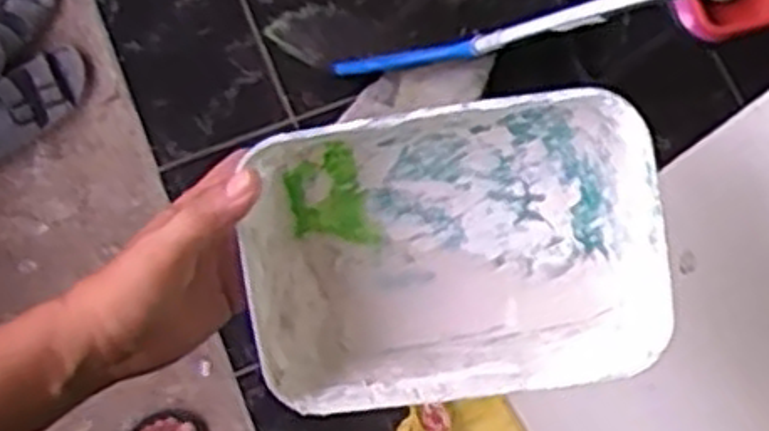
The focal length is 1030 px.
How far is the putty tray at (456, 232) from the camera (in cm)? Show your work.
Edge pixels: (244, 282), (665, 226)
True span ≈ 21.8 cm
Span in pixels = √((665 - 244)² + (282 - 226)²) = 425 px
Depth = focal length · true span / span in pixels = 1030 · 21.8 / 425 = 52.8 cm
